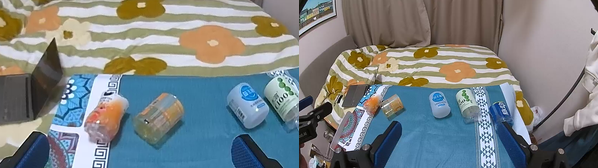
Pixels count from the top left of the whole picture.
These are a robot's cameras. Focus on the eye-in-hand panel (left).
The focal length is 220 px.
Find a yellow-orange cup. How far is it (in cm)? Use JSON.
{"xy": [159, 118], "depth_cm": 35.5}
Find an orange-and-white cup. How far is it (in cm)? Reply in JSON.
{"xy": [106, 117], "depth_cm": 36.2}
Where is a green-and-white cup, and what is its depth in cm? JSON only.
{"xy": [286, 102], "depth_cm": 36.3}
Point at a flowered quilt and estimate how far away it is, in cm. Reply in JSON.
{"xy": [143, 32], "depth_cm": 98.8}
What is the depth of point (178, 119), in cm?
38.1
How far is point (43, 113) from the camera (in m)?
0.685
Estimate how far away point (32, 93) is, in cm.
76.6
